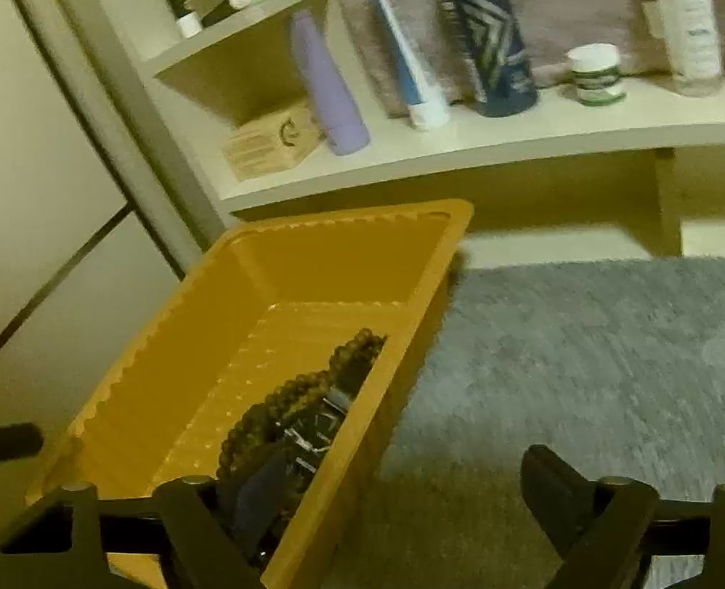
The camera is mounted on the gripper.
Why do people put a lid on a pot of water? A lid traps heat so the water boils faster.
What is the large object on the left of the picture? A yellow plastic tray
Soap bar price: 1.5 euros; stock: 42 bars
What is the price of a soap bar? 1.5 euros
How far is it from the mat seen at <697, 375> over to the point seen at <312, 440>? 196 millimetres
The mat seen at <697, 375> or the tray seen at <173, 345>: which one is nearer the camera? The mat
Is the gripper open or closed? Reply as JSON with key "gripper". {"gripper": "open"}
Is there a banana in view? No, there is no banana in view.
